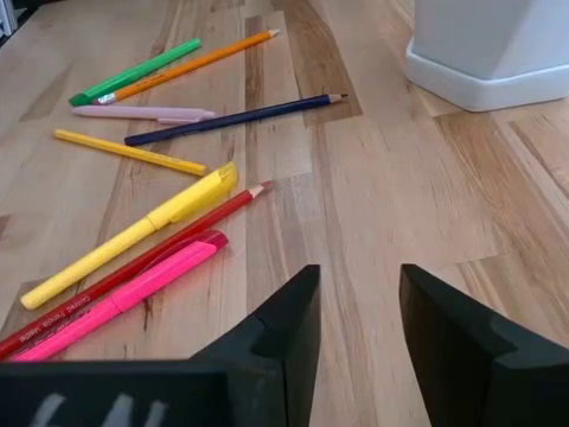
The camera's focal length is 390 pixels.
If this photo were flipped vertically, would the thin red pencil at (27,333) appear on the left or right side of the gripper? Left
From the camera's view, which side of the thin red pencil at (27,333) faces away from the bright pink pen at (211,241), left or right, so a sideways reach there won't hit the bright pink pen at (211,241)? Left
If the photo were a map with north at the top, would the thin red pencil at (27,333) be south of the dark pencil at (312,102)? Yes
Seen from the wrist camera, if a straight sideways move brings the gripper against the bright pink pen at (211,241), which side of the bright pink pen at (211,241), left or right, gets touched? Right
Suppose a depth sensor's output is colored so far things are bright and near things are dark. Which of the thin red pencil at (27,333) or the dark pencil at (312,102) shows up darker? The thin red pencil
